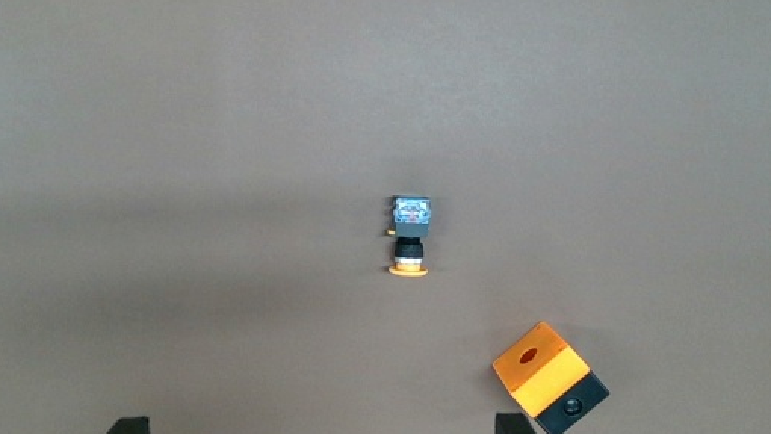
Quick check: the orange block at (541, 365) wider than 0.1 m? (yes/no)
No.
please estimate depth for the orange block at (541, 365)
54.8 cm or so.
